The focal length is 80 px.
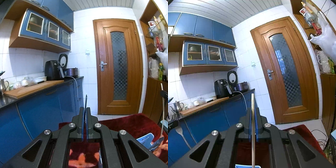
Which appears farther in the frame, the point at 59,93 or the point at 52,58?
the point at 52,58

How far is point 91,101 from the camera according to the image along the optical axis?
1.56 meters

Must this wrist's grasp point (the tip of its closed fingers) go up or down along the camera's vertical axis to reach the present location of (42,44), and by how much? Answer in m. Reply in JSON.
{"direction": "up", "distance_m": 0.583}

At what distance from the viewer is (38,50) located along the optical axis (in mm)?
1054

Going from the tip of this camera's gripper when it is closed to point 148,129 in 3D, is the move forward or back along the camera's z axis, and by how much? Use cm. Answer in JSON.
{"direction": "forward", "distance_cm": 14.9}

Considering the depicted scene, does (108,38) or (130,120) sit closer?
(130,120)

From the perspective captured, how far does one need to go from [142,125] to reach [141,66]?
120.3 centimetres

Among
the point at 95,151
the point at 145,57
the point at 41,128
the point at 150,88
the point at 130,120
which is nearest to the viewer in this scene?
the point at 95,151

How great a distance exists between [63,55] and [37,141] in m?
1.46

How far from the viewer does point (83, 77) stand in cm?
151.4

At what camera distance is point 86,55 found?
1.42m

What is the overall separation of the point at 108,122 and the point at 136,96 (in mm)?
1176

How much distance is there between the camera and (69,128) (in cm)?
6.8

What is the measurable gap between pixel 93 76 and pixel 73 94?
1.778ft

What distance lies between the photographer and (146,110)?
3.210 feet

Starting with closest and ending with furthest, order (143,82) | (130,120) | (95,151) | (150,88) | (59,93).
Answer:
1. (95,151)
2. (130,120)
3. (59,93)
4. (150,88)
5. (143,82)

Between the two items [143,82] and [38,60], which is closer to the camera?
[38,60]

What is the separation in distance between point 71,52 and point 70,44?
6.62 inches

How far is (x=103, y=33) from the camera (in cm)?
121.9

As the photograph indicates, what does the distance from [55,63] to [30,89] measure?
0.60m

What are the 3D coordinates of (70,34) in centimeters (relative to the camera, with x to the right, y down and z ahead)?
(-27.5, -101.9, 142.3)

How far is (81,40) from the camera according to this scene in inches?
54.76

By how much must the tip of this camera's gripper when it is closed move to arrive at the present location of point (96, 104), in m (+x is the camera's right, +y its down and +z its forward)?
(0.248, 0.362, 1.414)

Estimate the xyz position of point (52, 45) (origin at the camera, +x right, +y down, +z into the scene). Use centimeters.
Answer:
(-46.0, -56.6, 99.5)

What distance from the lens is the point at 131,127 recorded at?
0.34 m

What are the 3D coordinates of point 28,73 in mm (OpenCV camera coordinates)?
(-776, -164, 907)

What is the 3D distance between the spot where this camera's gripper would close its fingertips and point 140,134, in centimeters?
38.1
